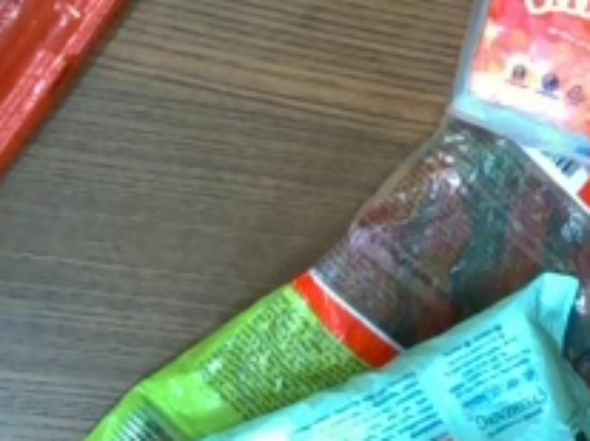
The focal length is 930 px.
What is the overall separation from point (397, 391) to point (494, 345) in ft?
0.092

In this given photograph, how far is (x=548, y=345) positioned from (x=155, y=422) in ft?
0.376

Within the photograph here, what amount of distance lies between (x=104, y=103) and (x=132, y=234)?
3.8cm

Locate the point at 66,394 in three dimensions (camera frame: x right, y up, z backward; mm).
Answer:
(-65, -50, -285)

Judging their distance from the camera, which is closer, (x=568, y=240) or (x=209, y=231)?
(x=568, y=240)

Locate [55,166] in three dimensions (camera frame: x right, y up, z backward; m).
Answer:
(-0.067, 0.016, -0.272)

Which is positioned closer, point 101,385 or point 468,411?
point 468,411

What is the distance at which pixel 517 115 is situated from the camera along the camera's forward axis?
22.5 cm

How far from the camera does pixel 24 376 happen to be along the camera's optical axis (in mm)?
284

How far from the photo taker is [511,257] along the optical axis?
0.253m

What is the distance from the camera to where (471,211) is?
25.2cm

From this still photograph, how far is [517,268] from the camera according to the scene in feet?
0.833

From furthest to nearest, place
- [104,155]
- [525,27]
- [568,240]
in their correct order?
[104,155], [568,240], [525,27]

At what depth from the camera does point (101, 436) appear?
279 millimetres

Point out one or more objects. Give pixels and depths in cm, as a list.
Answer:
- red stick sachet (21,44): 25.4 cm

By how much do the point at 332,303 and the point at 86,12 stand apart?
0.337ft

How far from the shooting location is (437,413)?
24.1 centimetres

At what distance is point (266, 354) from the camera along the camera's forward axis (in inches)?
10.48
